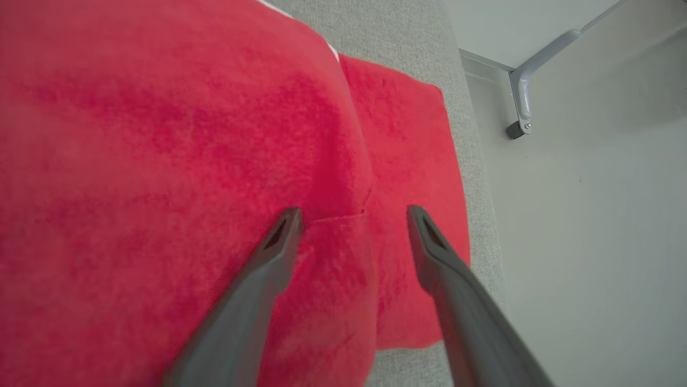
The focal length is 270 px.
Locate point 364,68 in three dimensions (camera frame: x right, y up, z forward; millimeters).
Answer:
(13, 75, 159)

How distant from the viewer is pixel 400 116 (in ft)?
0.538

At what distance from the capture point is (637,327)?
610 millimetres

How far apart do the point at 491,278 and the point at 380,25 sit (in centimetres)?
21.1

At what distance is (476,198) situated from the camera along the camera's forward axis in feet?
0.645

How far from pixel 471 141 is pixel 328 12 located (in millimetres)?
147

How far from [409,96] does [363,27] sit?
0.077 meters

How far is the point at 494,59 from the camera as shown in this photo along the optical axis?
764mm

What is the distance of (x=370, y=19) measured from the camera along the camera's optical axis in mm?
211

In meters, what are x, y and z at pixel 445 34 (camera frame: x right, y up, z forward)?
(0.099, 0.154, 0.256)

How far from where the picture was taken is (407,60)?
0.214 metres

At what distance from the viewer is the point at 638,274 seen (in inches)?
25.17

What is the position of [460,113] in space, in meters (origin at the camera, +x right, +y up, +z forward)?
(0.096, 0.065, 0.218)

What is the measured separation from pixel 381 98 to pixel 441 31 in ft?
0.512

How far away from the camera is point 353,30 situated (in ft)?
0.646

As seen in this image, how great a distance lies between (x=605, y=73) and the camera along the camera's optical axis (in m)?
0.850
